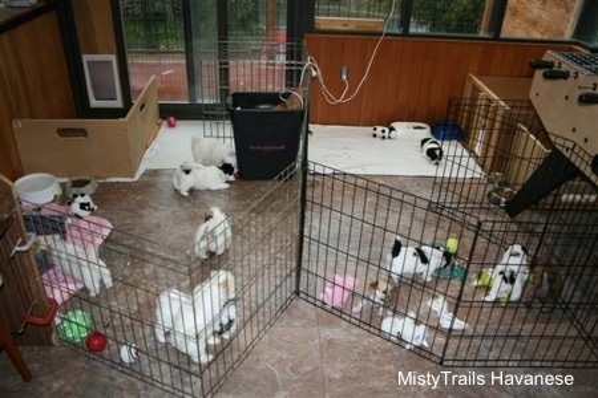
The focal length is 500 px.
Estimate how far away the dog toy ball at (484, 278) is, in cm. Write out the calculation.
Edge pixels: (473, 282), (491, 282)
Actual span ≈ 8.1 cm
Apparent span = 491 − 473 = 18 px
Depth = focal length × actual span ÷ apparent span = 500 × 8.1 ÷ 18 = 225.0 cm
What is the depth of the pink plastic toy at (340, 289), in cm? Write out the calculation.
Edge pixels: (346, 274), (331, 307)
Actual span ≈ 15.7 cm
Apparent span = √((346 − 331)² + (307 − 274)²) = 36 px
Depth = focal length × actual span ÷ apparent span = 500 × 15.7 ÷ 36 = 218.1 cm
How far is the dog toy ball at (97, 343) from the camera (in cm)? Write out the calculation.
Edge pixels: (85, 341), (107, 341)
Actual span ≈ 8.6 cm
Apparent span = 107 − 85 = 22 px
Depth = focal length × actual span ÷ apparent span = 500 × 8.6 ÷ 22 = 195.5 cm
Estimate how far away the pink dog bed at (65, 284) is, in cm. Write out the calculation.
Edge pixels: (48, 270), (70, 297)
Actual span ≈ 14.9 cm
Apparent span = √((70 − 48)² + (297 − 270)²) = 35 px
Depth = focal length × actual span ÷ apparent span = 500 × 14.9 ÷ 35 = 212.9 cm
